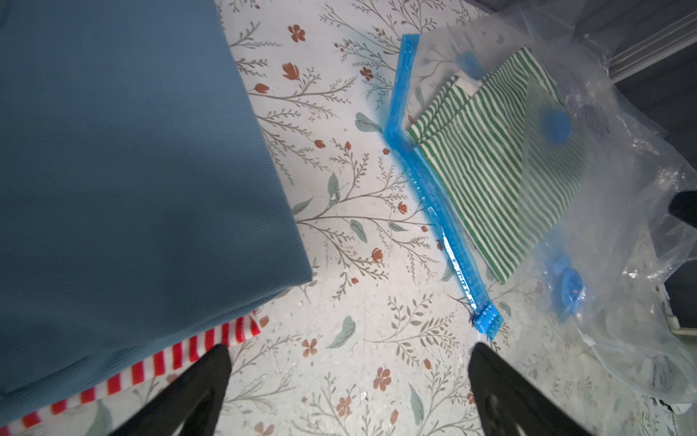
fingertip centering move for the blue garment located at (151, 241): 9.6 cm left, 2.5 cm up
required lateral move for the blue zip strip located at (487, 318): right
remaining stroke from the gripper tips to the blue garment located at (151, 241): 3.9 cm
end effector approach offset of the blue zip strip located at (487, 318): 11.9 cm
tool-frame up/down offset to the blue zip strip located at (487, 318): 11.3 cm down
